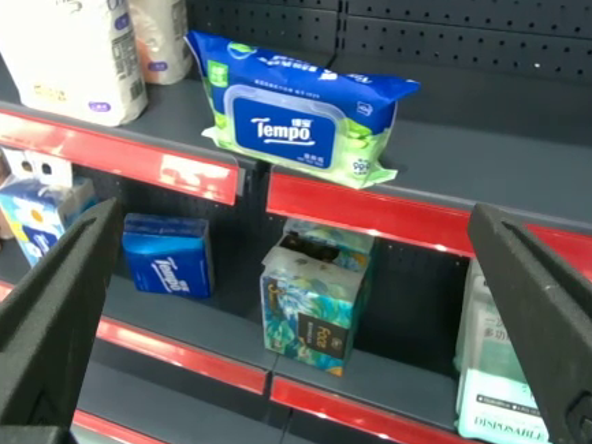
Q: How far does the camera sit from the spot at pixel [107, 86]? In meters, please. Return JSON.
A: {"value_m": 0.42}
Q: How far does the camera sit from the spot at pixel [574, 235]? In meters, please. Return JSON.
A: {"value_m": 0.37}
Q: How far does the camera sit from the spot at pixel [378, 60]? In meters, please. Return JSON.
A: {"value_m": 0.59}
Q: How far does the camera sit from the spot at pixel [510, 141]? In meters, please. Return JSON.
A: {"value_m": 0.46}
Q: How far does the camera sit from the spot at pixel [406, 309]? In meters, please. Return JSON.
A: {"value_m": 0.76}
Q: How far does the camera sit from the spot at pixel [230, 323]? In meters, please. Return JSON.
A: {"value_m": 0.69}
